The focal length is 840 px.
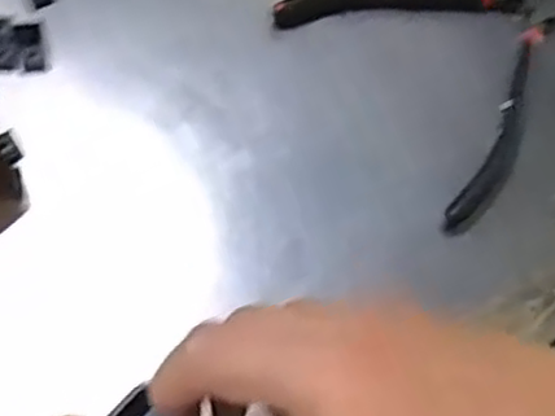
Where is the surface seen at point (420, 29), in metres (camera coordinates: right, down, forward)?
(0.065, -0.082, 0.389)

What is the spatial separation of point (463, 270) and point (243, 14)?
155 mm

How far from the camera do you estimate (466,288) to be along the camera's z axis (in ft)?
1.154

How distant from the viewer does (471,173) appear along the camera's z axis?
36.6cm

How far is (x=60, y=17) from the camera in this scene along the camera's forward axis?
390 millimetres

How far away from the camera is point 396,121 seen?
379mm

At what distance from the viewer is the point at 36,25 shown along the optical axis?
1.268 feet

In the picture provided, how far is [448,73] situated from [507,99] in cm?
2.8

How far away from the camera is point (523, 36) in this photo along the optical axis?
1.295 ft

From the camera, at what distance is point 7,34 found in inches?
14.98

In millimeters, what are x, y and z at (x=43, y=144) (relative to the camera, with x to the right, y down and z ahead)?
(-105, -29, 370)

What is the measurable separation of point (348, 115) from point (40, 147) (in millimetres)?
139

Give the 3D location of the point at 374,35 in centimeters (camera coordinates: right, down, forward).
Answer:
(4.4, -8.0, 39.1)

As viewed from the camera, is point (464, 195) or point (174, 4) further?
point (174, 4)

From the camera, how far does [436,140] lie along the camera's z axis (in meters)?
0.373

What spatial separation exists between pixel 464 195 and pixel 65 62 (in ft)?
0.621

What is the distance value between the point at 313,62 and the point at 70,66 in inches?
4.43

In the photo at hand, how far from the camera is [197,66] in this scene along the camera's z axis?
1.283 ft

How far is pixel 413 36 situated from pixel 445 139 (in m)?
0.052
